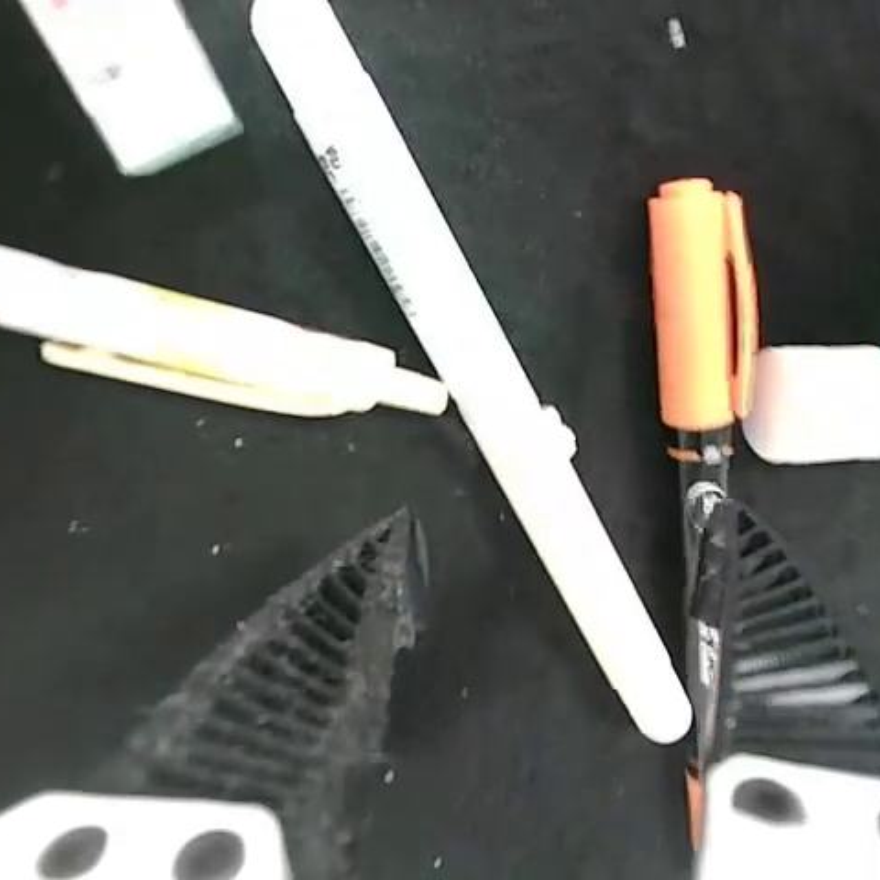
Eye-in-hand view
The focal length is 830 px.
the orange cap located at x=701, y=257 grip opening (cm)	1.7
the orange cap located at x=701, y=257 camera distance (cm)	13.7
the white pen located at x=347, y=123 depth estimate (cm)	11.7
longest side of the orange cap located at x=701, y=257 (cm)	4.1
